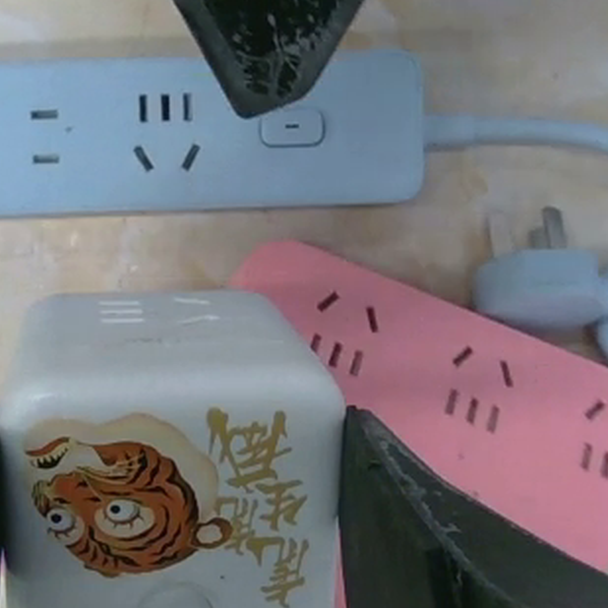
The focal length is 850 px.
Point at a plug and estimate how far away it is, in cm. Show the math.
Position in the image: (538, 284)
Endpoints: (477, 308), (593, 254)
Size in pixels = sqrt((593 - 477)**2 + (308 - 254)**2) = 128 px
Actual size ~ 3.5 cm
Distance from the camera = focal length * actual size / size in pixels = 850 * 3.5 / 128 = 23.2 cm
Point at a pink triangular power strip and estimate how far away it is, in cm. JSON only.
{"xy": [577, 447], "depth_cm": 24.0}
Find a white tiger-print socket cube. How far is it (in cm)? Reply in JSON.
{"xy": [172, 398], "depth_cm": 13.0}
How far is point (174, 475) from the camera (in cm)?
13.2
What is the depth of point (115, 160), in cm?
24.5
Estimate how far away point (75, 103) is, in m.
0.24
